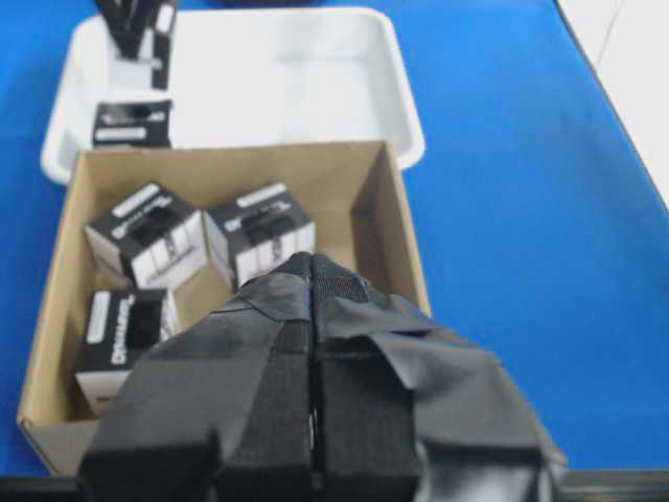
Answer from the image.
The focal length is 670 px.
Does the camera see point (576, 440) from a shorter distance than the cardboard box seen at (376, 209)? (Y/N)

Y

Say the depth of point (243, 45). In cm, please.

64.1 centimeters

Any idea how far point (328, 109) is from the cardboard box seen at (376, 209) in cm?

13.8 centimeters

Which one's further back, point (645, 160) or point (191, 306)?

Point (645, 160)

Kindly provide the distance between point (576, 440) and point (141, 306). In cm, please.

27.9 centimeters

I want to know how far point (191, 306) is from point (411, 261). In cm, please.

15.7 centimeters

